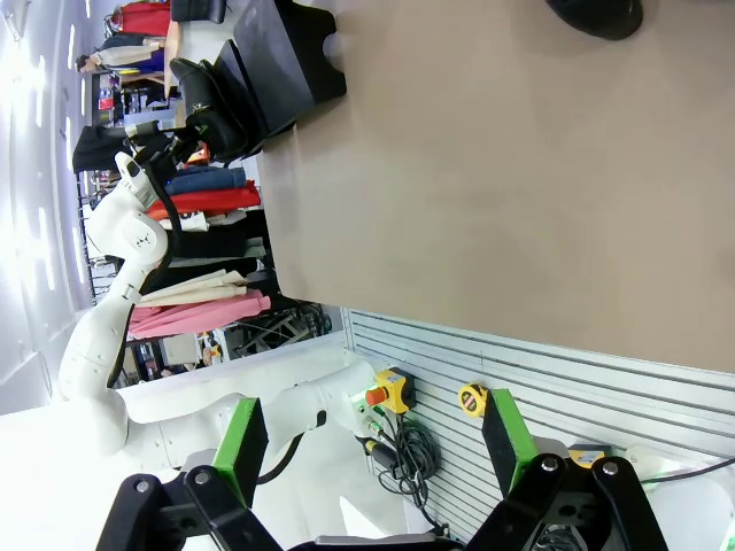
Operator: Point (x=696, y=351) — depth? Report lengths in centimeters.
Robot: 26.7 cm
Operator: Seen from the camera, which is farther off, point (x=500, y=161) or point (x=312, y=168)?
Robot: point (x=312, y=168)
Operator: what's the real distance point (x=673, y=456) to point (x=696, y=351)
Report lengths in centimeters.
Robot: 24.7 cm
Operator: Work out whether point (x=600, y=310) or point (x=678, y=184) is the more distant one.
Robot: point (x=600, y=310)
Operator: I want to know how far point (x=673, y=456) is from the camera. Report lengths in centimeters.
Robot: 40.3 cm
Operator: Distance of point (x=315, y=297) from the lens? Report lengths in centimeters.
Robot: 91.5 cm
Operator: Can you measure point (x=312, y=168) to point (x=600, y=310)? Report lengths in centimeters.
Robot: 61.0 cm
